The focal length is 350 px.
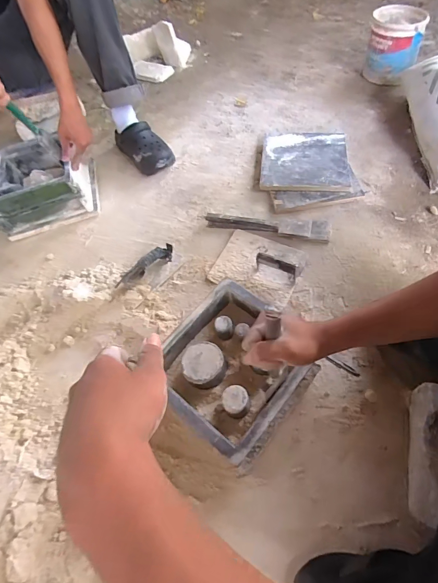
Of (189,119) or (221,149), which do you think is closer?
(221,149)

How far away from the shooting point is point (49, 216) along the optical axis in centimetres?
97.9

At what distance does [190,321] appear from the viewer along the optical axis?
2.237ft

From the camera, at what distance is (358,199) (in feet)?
2.975

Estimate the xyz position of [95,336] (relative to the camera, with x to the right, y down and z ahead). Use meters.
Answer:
(-0.266, 0.095, 0.828)

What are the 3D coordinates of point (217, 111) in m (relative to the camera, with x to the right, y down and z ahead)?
(-0.002, -0.623, 1.182)

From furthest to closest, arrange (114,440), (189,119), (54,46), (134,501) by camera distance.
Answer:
(189,119)
(54,46)
(114,440)
(134,501)

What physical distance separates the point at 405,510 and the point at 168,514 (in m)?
0.555

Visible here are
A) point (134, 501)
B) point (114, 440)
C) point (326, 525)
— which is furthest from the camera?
point (326, 525)

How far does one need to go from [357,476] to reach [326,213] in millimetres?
602

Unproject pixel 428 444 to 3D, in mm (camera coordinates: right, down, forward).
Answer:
(332, 241, 540)

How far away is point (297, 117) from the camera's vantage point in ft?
3.671

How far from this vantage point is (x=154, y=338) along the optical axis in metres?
0.334

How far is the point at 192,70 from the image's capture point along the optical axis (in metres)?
1.362

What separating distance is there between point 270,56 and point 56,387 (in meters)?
1.384

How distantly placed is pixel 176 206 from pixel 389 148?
0.651 metres

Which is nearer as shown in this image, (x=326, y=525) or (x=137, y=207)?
(x=326, y=525)

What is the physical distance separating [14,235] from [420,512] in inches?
42.26

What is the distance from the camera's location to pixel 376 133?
101.7 cm

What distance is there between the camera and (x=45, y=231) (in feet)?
3.275

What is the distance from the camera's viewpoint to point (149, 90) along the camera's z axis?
4.291ft

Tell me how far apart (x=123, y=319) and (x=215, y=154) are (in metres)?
0.575

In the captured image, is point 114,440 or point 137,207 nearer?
point 114,440
